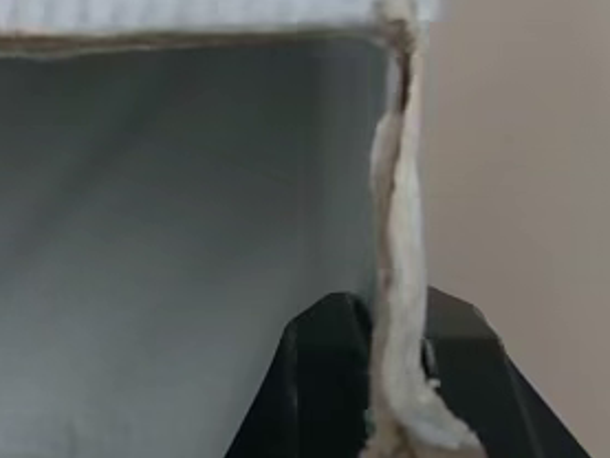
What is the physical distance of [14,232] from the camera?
12.8 cm

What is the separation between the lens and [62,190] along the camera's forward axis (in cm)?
13.0

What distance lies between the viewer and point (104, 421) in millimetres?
111

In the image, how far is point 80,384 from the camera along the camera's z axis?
0.115 meters

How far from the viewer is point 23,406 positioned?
0.114m

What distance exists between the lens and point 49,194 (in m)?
0.130

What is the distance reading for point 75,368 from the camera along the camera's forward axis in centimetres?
11.6
